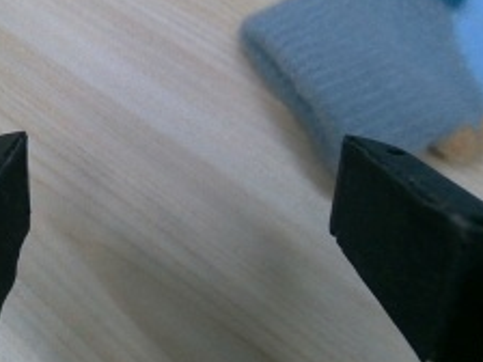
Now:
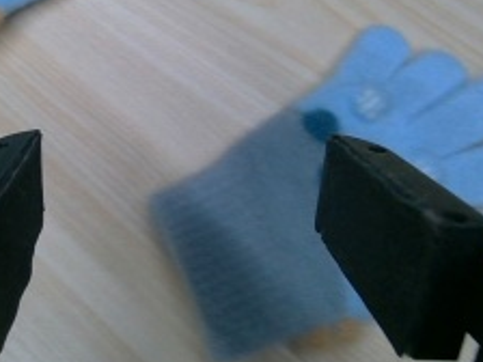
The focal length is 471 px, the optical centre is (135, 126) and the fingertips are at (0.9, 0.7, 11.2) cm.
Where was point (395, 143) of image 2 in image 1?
out of view
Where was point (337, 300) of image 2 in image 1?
[476, 99]
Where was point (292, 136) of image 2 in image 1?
out of view
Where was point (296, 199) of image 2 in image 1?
[400, 9]
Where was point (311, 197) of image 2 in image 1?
[419, 5]
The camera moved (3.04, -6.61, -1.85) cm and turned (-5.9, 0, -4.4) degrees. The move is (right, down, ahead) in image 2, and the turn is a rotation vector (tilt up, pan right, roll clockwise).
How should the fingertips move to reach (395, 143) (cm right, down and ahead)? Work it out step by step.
Match in image 1: out of view, so can't triangulate
Depth by eye ≈ 15.8 cm
Right of the camera = (x - centre x) · depth / focal length = (395 - 135) · 15.8 / 471 = 8.7 cm
Down from the camera = (y - centre y) · depth / focal length = (143 - 126) · 15.8 / 471 = 0.6 cm
From the fingertips = (right, down, depth) - fingertips = (8.7, 0.6, 15.8) - (0.9, 0.7, 11.2) = (7.8, -0.1, 4.6) cm
Between the fingers? no
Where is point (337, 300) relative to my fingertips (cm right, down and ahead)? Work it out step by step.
Match in image 1: (476, 99)
Lens distortion: small
Corrected for the turn = (476, 99) rotated by (5.9, 0, 4.4) degrees = (482, 77)
Parallax in y = 77 - 300 = -223 px
Pixels from centre = 77 - 126 = -49 px
Depth = (focal length · move down - pixels from centre · move ahead) / parallax = (471 · (-6.61) - (-49) · (-1.85)) / (-223) = (-3113.31 - 90.65) / (-223) = -3203.96 / (-223) = 14.4 cm
Right of the camera = (x - centre x) · depth / focal length = (337 - 135) · 14.4 / 471 = 6.2 cm
Down from the camera = (y - centre y) · depth / focal length = (300 - 126) · 14.4 / 471 = 5.3 cm
From the fingertips = (right, down, depth) - fingertips = (6.2, 5.3, 14.4) - (0.9, 0.7, 11.2) = (5.3, 4.6, 3.2) cm
Between the fingers? no
